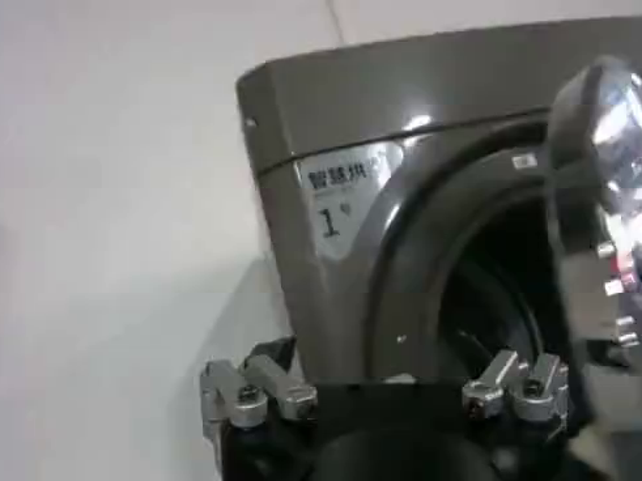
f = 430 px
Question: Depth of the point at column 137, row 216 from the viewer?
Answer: 104.0 centimeters

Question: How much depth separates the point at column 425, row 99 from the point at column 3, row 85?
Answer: 63.8 centimeters

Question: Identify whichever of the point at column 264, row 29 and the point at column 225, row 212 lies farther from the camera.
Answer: the point at column 264, row 29

